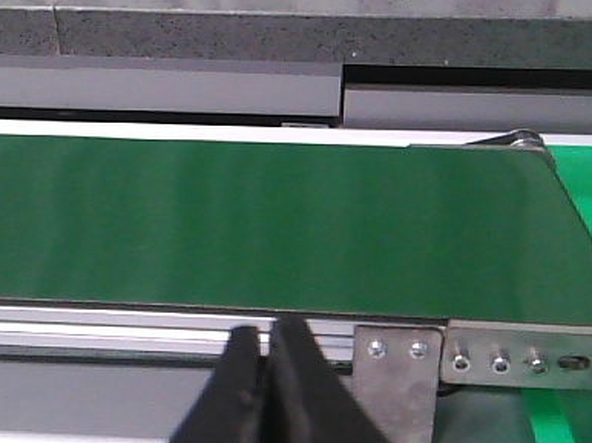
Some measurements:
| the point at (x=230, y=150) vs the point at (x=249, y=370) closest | The point at (x=249, y=370) |
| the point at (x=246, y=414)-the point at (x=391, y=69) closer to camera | The point at (x=246, y=414) |
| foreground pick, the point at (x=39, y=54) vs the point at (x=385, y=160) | The point at (x=385, y=160) |
